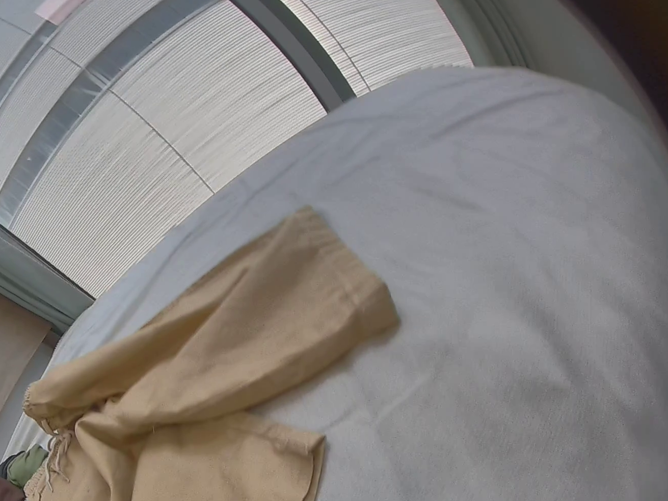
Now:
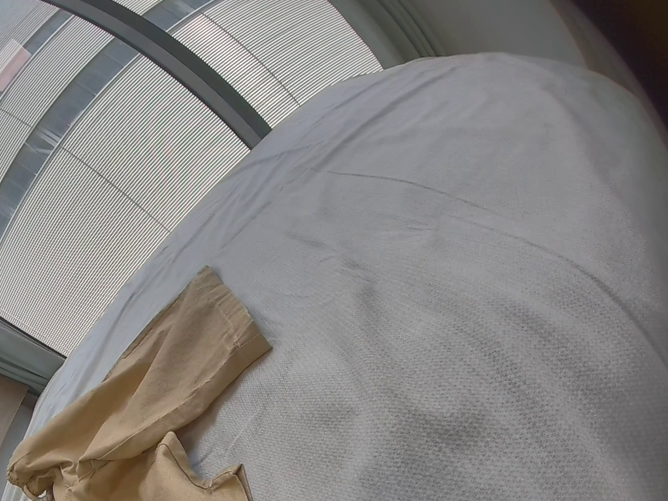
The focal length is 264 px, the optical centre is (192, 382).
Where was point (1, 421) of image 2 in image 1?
[19, 356]
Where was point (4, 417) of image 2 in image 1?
[23, 353]
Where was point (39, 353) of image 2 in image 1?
[68, 291]
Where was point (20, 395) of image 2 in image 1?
[42, 332]
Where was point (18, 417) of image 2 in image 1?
[38, 354]
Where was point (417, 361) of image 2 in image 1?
[597, 353]
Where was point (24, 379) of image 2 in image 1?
[49, 316]
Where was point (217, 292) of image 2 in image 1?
[324, 236]
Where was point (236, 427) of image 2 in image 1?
[392, 391]
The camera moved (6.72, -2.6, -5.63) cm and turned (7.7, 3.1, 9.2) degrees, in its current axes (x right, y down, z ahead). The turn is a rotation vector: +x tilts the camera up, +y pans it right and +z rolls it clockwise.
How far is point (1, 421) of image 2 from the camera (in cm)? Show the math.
Match in image 1: (19, 356)
Lens distortion: too large to triangulate
Depth ≈ 108.0 cm
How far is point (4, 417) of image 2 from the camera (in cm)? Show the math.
Match in image 1: (23, 353)
Lens distortion: too large to triangulate
Depth ≈ 110.4 cm
